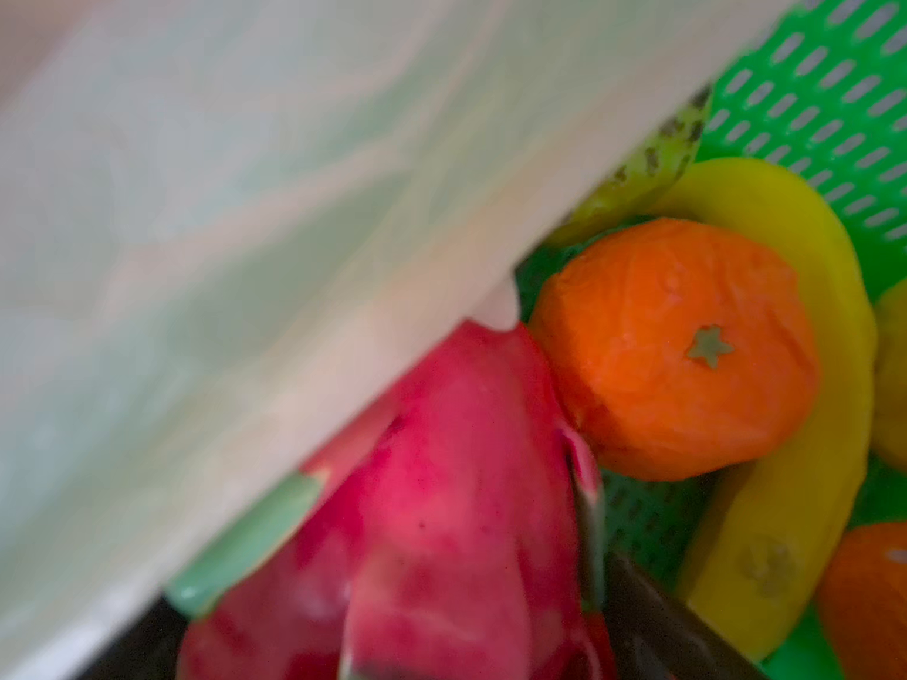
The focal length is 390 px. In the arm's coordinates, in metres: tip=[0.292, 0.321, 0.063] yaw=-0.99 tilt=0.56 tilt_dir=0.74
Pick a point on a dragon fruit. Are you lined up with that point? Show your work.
Dragon fruit: at (416, 594)
Where the gripper would land: (398, 573)
Gap right in the image ≈ 0.006 m
Gap up in the image ≈ 0.011 m (measured parallel to the ground, though from here the point appears below the landing spot)
Image right, in the arm's axes = (cos(yaw), sin(yaw)) = (cos(-0.99), sin(-0.99)) = (0.549, -0.836)
Image up, in the arm's axes = (-sin(yaw), cos(yaw)) = (0.836, 0.549)
Move = gap right × image right + gap up × image up = 0.006 × (0.549, -0.836) + 0.011 × (0.836, 0.549) = (0.012, 0.001) m
Target = tip + move = (0.292, 0.321) + (0.012, 0.001) = (0.304, 0.322) m
Distance to move = √(0.012² + 0.001²) = 0.012 m
Lined up (within 0.02 m)? 0.012 < 0.02, so yes
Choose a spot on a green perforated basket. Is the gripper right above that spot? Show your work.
Green perforated basket: at (846, 100)
Where the gripper would land: (398, 573)
Gap right in the image ≈ 0.141 m
Gap up in the image ≈ 0.126 m
Image right, in the arm's axes = (cos(yaw), sin(yaw)) = (cos(-0.99), sin(-0.99)) = (0.549, -0.836)
Image up, in the arm's axes = (-sin(yaw), cos(yaw)) = (0.836, 0.549)
Move = gap right × image right + gap up × image up = 0.141 × (0.549, -0.836) + 0.126 × (0.836, 0.549) = (0.183, -0.049) m
Target = tip + move = (0.292, 0.321) + (0.183, -0.049) = (0.475, 0.272) m
Distance to move = √(0.183² + (-0.049)²) = 0.189 m
Lined up (within 0.02 m)? 0.189 ≥ 0.02, so no
